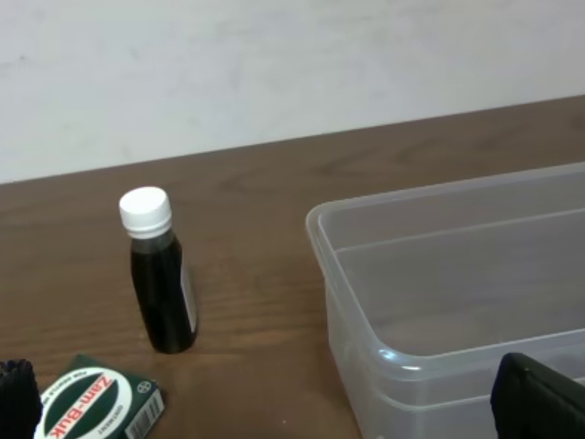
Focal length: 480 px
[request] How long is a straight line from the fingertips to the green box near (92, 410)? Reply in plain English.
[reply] 22.0 cm from the fingertips.
